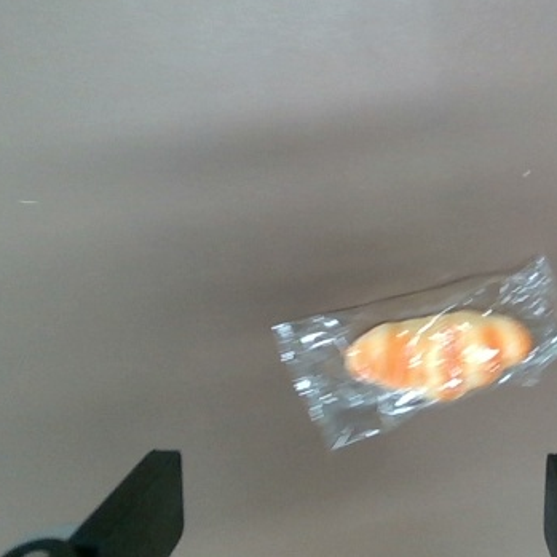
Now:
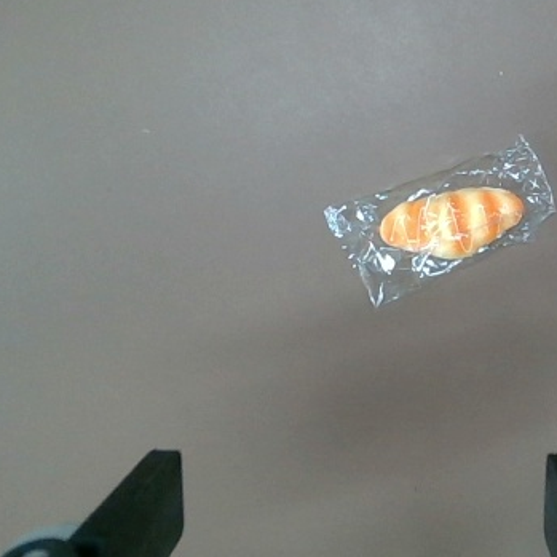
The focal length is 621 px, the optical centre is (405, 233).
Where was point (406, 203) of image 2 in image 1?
[387, 329]
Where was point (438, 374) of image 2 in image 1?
[400, 514]
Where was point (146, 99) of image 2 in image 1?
[32, 166]
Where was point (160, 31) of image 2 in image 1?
[56, 71]
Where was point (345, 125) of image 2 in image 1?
[316, 223]
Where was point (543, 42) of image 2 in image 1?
out of view
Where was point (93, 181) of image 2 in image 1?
out of view
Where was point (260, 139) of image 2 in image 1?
[198, 233]
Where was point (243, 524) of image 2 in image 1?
out of view
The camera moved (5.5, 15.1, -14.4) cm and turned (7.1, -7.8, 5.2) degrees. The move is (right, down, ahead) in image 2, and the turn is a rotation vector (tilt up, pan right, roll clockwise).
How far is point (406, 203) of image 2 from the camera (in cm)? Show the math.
Match in image 1: (387, 329)
Lens distortion: small
Without the rotation = (387, 329) rotated by (-7.1, 7.8, -5.2) degrees = (485, 408)
Disparity in y = 408 - 203 = 205 px
Pixels from centre = 408 - 233 = 175 px
Depth = (focal length * move down - pixels from centre * move ahead) / disparity = (621 * 15.1 - 175 * (-14.4)) / 205 = (9377.1 - (-2520)) / 205 = 11897.1 / 205 = 58.0 cm
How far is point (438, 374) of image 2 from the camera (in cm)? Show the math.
Match in image 1: (400, 514)
Lens distortion: small
Without the rotation = (400, 514) rotated by (-7.1, 7.8, -5.2) degrees = (519, 612)
Disparity in y = 612 - 374 = 238 px
Pixels from centre = 612 - 233 = 379 px
Depth = (focal length * move down - pixels from centre * move ahead) / disparity = (621 * 15.1 - 379 * (-14.4)) / 238 = (9377.1 - (-5457.6)) / 238 = 14834.7 / 238 = 62.3 cm
